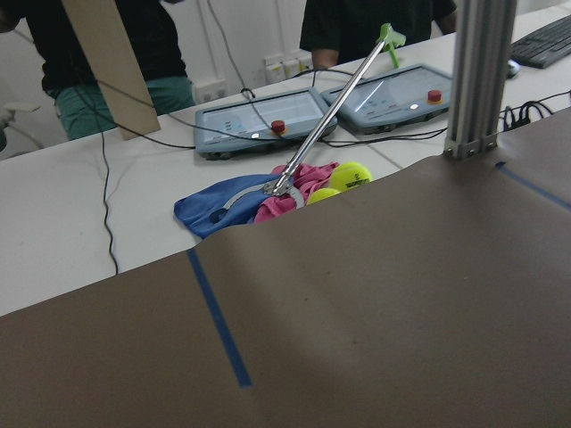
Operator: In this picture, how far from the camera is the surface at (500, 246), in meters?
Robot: 0.449 m.
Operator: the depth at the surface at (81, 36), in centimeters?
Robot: 80.0 cm.
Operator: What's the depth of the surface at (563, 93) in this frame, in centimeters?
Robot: 86.7 cm.
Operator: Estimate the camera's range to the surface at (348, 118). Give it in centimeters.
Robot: 86.8 cm.
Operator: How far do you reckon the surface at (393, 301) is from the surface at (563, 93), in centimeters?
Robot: 74.9 cm.
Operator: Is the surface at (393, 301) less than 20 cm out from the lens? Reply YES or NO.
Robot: NO.
